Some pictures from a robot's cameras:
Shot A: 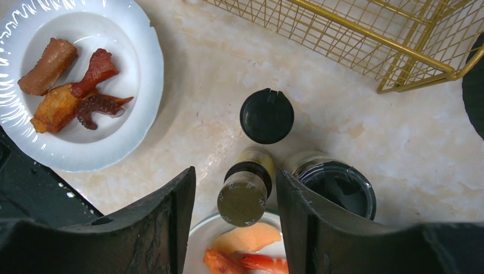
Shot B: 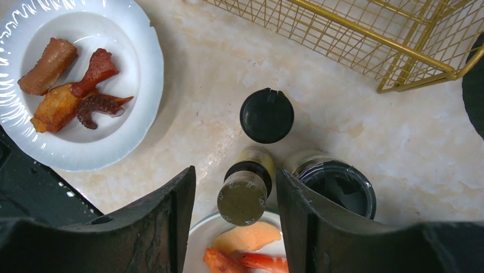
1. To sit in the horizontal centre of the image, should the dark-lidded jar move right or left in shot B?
left
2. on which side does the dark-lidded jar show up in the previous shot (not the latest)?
right
